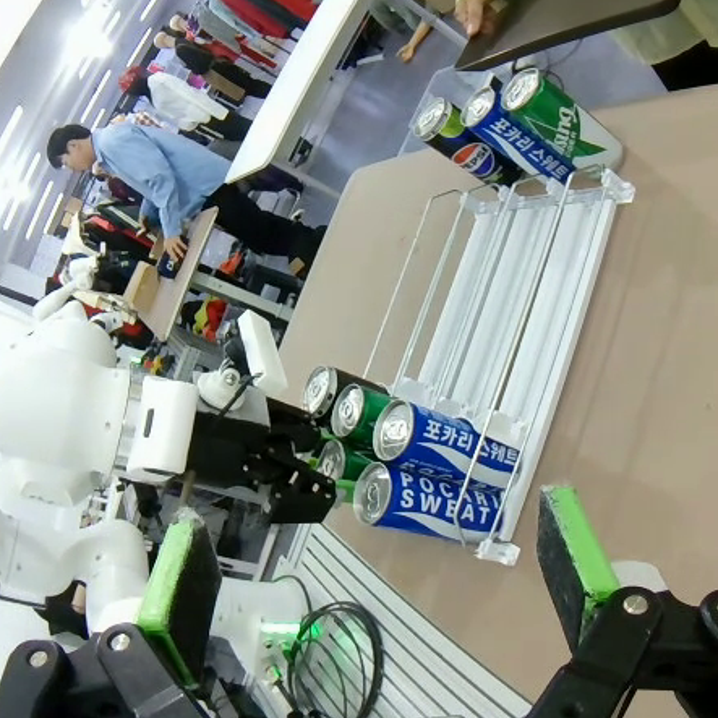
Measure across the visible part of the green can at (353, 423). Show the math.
Actual size ~ 5.3 cm
Endpoints: (346, 443), (367, 389)
Apparent size = sqrt((367 - 346)**2 + (443 - 389)**2) = 58 px
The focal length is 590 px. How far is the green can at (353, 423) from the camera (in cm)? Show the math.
Distance from the camera = focal length * actual size / apparent size = 590 * 5.3 / 58 = 53.9 cm
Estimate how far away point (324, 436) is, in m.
0.56
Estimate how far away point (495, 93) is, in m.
0.55
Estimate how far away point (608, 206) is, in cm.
55.0
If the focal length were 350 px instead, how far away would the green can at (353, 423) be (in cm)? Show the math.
Distance from the camera = focal length * actual size / apparent size = 350 * 5.3 / 58 = 32.0 cm
